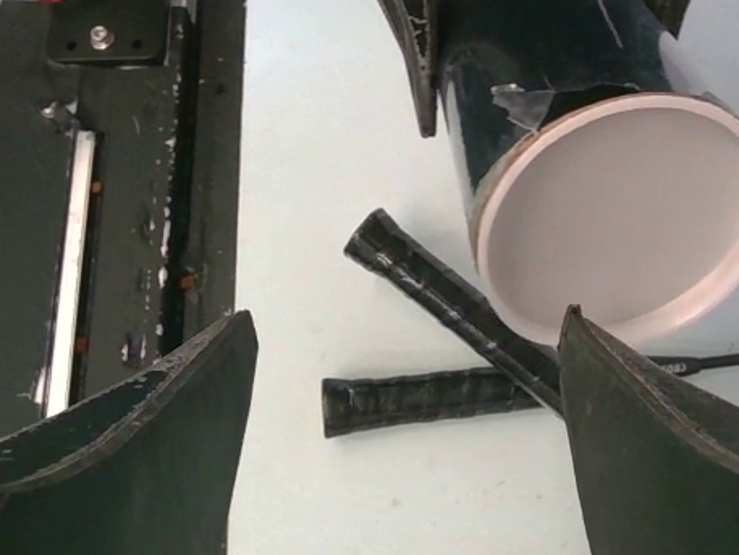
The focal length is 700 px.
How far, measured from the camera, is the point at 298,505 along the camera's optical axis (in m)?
0.37

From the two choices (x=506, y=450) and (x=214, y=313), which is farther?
(x=214, y=313)

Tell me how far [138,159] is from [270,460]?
19.3 centimetres

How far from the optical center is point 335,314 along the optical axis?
39.5 cm

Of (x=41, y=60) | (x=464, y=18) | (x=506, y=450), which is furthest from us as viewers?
(x=41, y=60)

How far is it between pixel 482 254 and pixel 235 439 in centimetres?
6.3

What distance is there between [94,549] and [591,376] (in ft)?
0.27

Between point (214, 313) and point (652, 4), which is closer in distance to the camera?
point (652, 4)

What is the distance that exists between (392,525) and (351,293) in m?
0.12

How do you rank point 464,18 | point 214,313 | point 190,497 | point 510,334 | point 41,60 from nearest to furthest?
1. point 190,497
2. point 464,18
3. point 510,334
4. point 214,313
5. point 41,60

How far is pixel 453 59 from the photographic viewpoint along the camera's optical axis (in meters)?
0.19

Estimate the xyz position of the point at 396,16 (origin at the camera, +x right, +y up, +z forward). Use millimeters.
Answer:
(8, 79, 208)

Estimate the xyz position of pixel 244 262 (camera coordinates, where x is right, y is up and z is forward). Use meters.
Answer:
(-0.071, 0.009, 0.405)

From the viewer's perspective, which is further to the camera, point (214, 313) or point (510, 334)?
point (214, 313)

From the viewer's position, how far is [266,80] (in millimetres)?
432

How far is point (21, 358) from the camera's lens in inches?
15.39

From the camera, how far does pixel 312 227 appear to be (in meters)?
0.41

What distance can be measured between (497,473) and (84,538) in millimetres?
322

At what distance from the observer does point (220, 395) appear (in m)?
0.12

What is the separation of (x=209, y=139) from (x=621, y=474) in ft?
1.22

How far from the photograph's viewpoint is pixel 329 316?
15.56 inches

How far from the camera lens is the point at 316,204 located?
41.1cm

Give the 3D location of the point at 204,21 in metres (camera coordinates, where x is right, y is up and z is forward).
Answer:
(-0.106, 0.165, 0.450)
